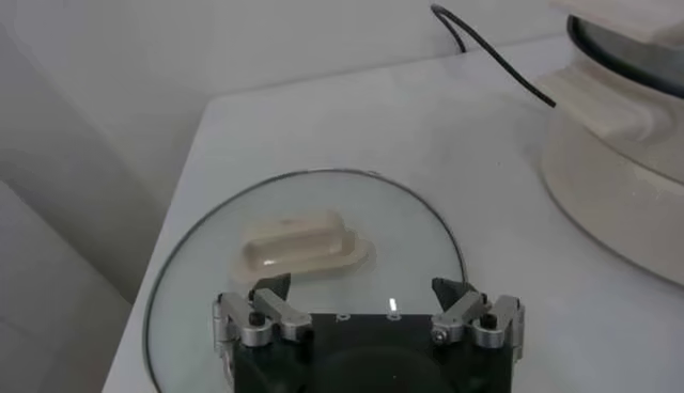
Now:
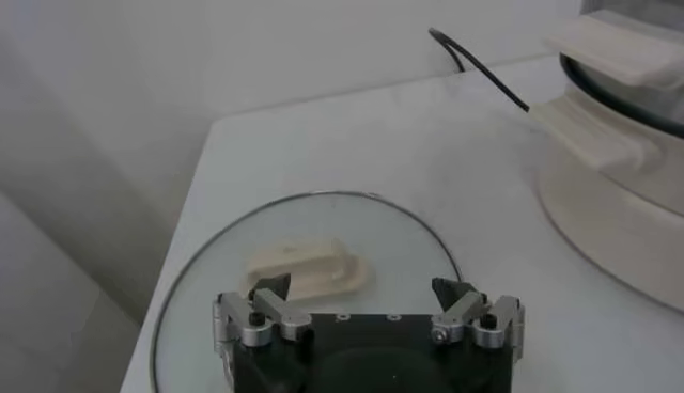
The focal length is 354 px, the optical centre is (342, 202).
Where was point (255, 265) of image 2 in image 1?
[252, 237]
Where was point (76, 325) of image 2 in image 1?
[69, 305]
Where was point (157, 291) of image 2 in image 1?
[151, 266]
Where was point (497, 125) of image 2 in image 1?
[499, 105]
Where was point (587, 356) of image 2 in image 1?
[587, 330]
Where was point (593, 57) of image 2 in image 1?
[605, 16]
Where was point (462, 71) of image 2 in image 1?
[463, 51]
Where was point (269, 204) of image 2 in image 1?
[266, 181]
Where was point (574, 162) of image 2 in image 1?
[579, 136]
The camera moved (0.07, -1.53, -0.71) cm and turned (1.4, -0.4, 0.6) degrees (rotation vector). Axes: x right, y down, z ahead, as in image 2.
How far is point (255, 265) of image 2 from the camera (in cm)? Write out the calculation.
In image 1: (252, 237)
Lens distortion: small
Corrected for the turn = (252, 237) rotated by (-1.4, 0.4, -0.6) degrees = (255, 247)
Disparity in y = 247 - 265 = -18 px
Pixels from centre = 247 - 202 = 45 px
Depth = (focal length * move down - pixels from centre * move ahead) / disparity = (354 * (-1.53) - 45 * (-0.71)) / (-18) = (-541.62 - (-31.95)) / (-18) = -509.67 / (-18) = 28.3 cm
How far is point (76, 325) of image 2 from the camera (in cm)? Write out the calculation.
In image 1: (69, 305)
Lens distortion: small
Corrected for the turn = (69, 305) rotated by (-1.4, 0.4, -0.6) degrees = (72, 317)
Disparity in y = 317 - 325 = -8 px, too small to triangulate
Depth ≈ 54.6 cm
